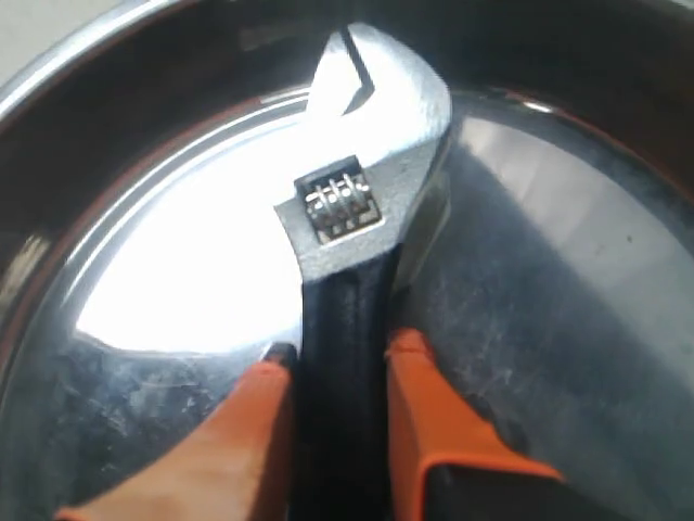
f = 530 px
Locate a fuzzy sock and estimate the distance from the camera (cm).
I can't spot any fuzzy sock.
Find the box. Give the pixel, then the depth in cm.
I can't find the box in this picture.
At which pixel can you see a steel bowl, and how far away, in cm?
column 54, row 67, 12.6 cm
